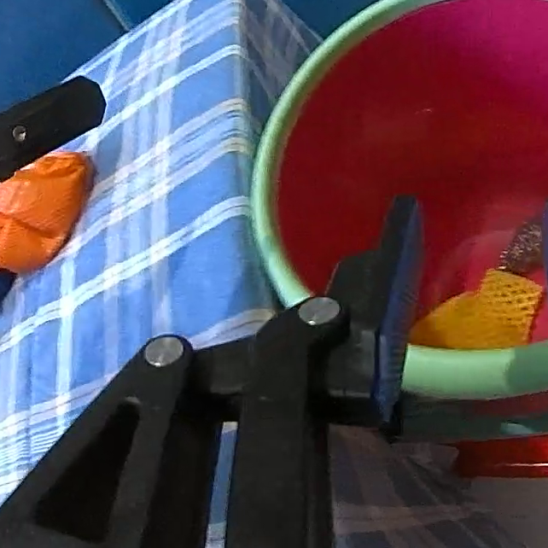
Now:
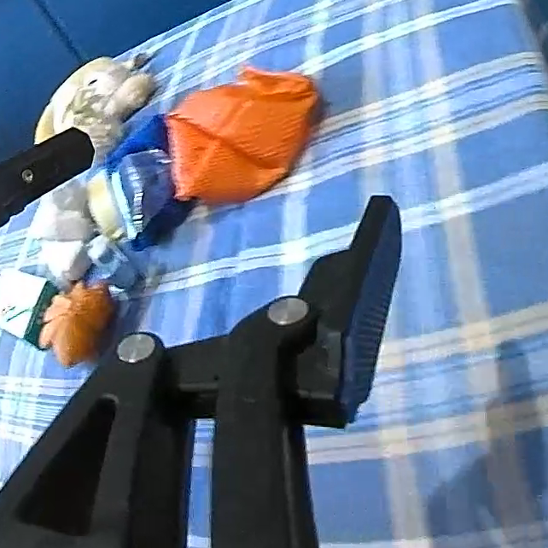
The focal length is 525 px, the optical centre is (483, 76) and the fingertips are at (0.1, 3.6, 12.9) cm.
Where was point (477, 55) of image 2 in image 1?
[196, 109]
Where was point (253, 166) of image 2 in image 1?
[39, 236]
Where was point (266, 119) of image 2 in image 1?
[42, 195]
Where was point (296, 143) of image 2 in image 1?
[70, 212]
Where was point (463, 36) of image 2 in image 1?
[190, 93]
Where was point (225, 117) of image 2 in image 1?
[11, 198]
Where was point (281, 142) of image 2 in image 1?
[54, 213]
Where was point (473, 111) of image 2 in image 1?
[183, 162]
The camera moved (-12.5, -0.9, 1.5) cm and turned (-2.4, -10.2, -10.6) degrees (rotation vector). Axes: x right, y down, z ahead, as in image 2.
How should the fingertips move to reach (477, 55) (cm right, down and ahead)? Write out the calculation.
In image 1: (196, 109)
Lens distortion: too large to triangulate
Estimated depth ≈ 31.6 cm
Right of the camera = (x - centre x) × depth / focal length = (477 - 483) × 31.6 / 525 = -0.4 cm
Down from the camera = (y - centre y) × depth / focal length = (55 - 76) × 31.6 / 525 = -1.3 cm
Offset = (right, down, depth) - fingertips = (-0.4, -1.3, 31.6) - (0.1, 3.6, 12.9) = (-0.5, -4.9, 18.7) cm
If I closed now, would that point be between the fingertips? no
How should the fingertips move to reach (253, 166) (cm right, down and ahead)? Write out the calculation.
In image 1: (39, 236)
Lens distortion: too large to triangulate
Estimated depth ≈ 27.8 cm
Right of the camera ≈ -13.2 cm
Down from the camera ≈ 5.1 cm
Offset = (right, down, depth) - fingertips = (-13.2, 5.1, 27.8) - (0.1, 3.6, 12.9) = (-13.3, 1.5, 14.9) cm
If I closed now, would that point be between the fingertips? no
